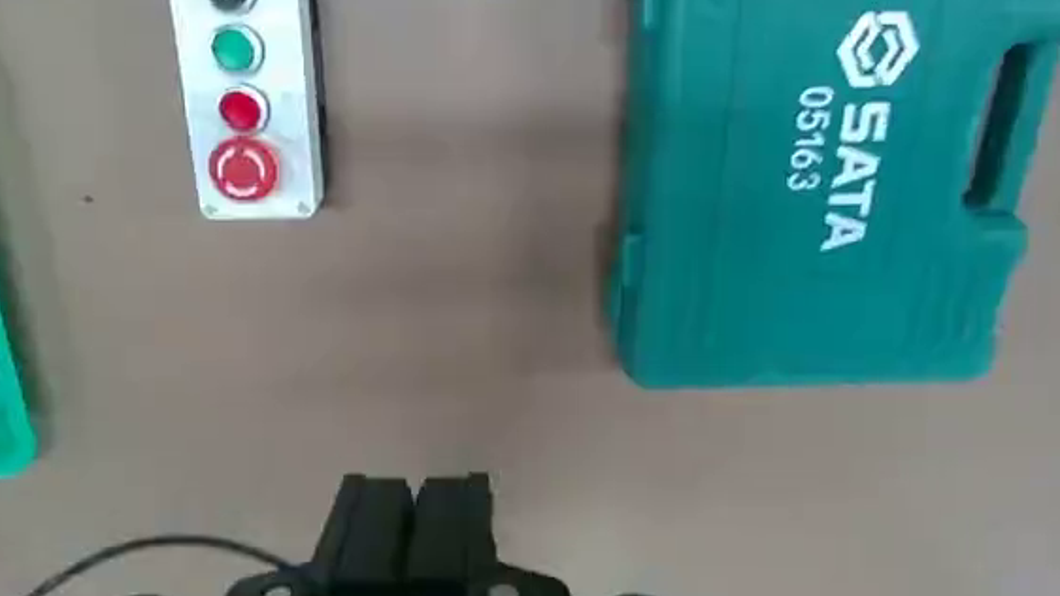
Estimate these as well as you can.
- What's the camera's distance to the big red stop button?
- 420 mm
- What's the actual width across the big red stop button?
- 39 mm
